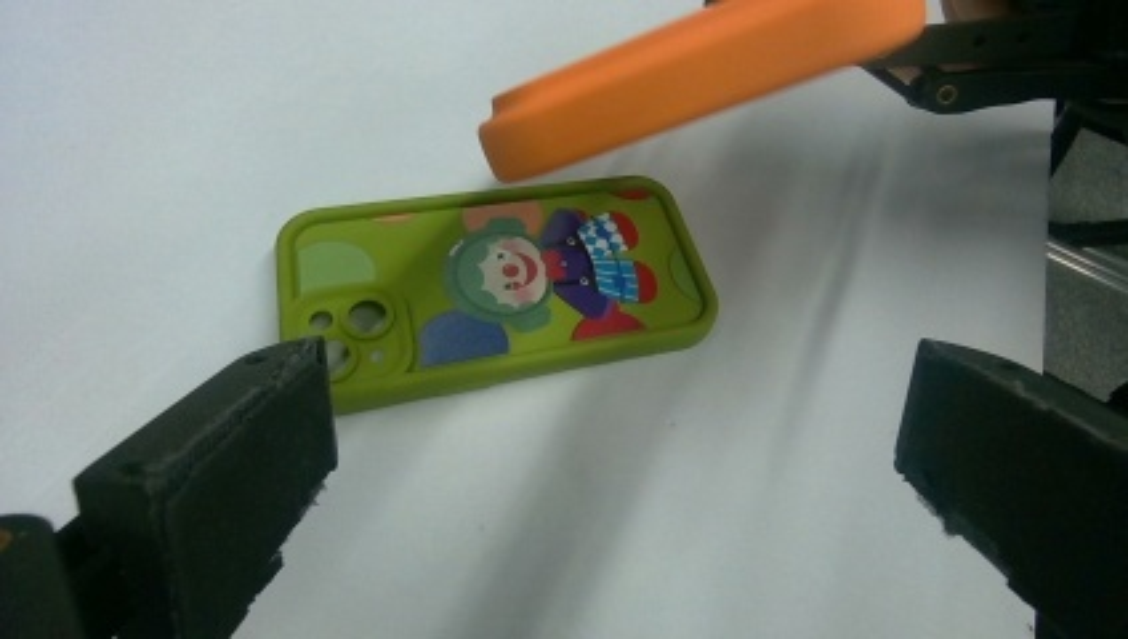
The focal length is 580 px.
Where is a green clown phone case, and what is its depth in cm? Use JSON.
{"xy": [464, 291], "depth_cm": 20.2}
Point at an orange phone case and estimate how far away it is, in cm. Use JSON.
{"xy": [746, 46], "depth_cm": 8.5}
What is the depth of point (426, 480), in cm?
17.9
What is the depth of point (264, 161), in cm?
23.1
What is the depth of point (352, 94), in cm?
25.7
